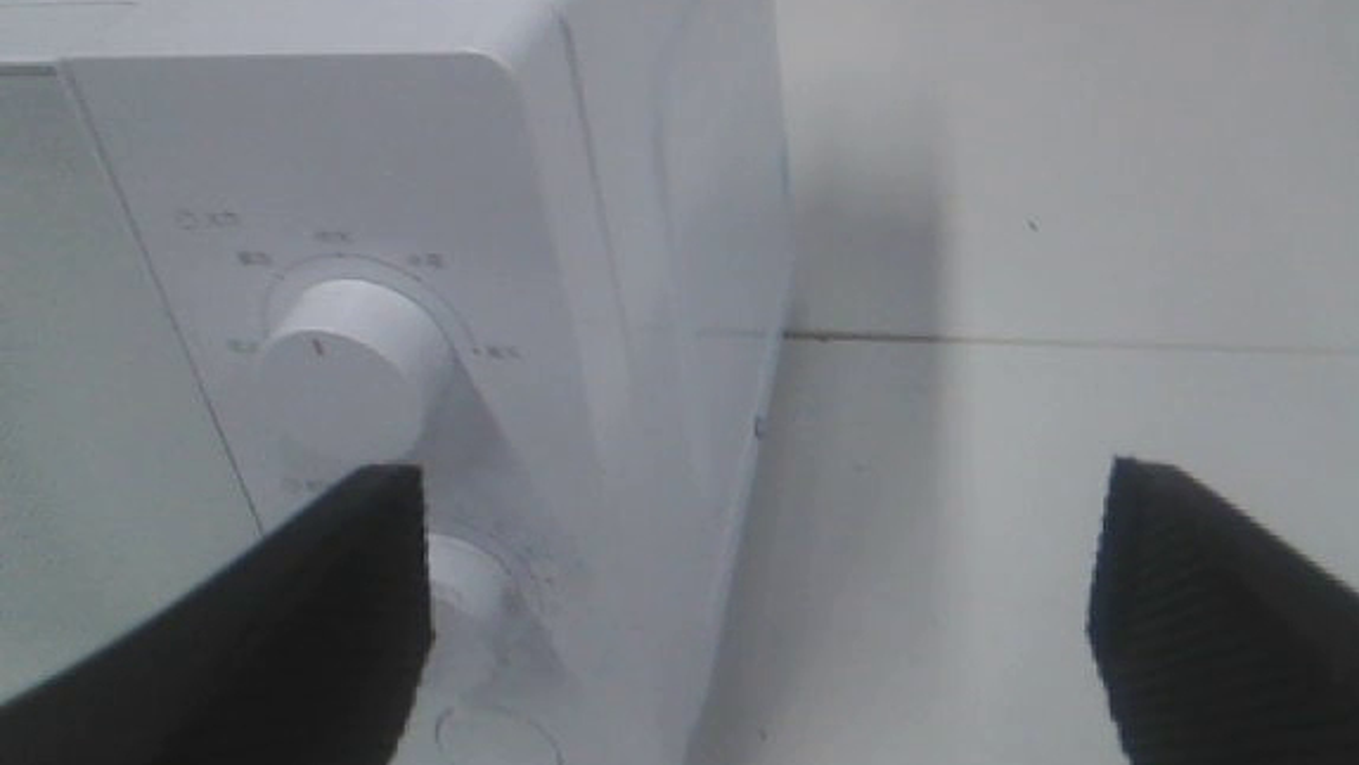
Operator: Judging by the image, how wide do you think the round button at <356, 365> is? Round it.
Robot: I'd put it at 0.04 meters.
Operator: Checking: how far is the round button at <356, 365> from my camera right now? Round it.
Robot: It's roughly 0.24 meters from the lens.
